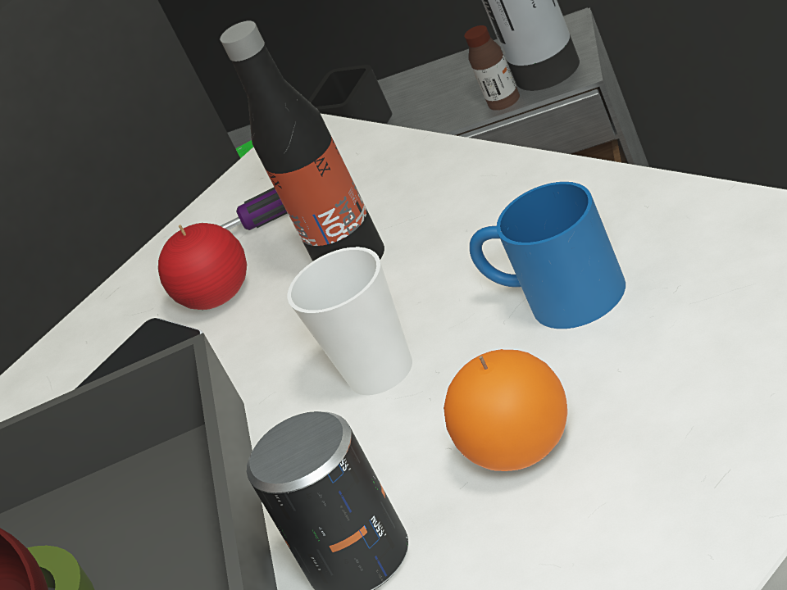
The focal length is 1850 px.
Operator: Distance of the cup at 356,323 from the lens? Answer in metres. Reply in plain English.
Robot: The depth is 1.35 meters.
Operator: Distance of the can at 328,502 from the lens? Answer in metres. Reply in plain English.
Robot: The depth is 1.18 meters.
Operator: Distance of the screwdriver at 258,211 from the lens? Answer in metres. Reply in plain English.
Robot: The depth is 1.65 meters.
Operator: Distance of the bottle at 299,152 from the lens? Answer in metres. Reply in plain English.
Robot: The depth is 1.47 meters.
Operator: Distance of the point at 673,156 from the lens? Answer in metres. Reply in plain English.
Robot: The depth is 2.92 meters.
